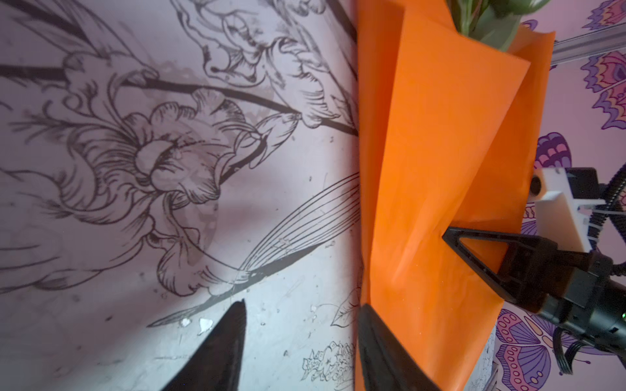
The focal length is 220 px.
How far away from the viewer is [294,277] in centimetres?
13.8

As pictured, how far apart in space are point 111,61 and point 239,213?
0.07 metres

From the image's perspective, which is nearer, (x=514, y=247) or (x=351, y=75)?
(x=351, y=75)

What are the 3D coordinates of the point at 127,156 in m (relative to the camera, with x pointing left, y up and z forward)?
(0.066, 0.012, 0.084)

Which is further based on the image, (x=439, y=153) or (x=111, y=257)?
(x=439, y=153)

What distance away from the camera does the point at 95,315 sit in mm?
82

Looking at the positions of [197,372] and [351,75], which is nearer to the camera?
[197,372]

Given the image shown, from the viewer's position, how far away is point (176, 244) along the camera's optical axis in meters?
0.10

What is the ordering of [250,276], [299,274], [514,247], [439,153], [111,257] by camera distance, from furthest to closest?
[514,247], [439,153], [299,274], [250,276], [111,257]

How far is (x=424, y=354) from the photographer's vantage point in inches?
9.16

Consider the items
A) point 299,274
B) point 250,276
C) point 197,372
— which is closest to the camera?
point 197,372

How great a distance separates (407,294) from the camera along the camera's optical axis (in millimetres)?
212

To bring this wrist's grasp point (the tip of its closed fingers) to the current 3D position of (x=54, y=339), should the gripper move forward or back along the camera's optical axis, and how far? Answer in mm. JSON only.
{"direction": "back", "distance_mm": 18}

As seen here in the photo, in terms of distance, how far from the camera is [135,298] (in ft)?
0.29

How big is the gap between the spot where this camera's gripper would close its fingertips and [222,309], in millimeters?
43

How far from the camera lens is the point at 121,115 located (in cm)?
8.2

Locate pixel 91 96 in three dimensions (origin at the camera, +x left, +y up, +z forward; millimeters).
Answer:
(74, 31, 77)

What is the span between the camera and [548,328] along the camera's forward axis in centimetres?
51.3

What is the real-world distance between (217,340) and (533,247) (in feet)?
0.94

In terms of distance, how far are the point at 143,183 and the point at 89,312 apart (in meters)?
0.05

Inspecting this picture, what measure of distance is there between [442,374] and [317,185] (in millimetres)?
259

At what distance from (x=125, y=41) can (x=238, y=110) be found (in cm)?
4.6

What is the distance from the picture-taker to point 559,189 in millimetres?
218

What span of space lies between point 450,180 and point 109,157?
229 mm

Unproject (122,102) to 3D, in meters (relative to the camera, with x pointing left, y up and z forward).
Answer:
(0.067, 0.031, 0.082)

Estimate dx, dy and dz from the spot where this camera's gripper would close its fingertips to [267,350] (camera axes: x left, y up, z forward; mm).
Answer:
(19, -38, 36)

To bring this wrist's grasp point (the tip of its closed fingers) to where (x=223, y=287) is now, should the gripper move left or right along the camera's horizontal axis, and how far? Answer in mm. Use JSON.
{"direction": "left", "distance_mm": 38}
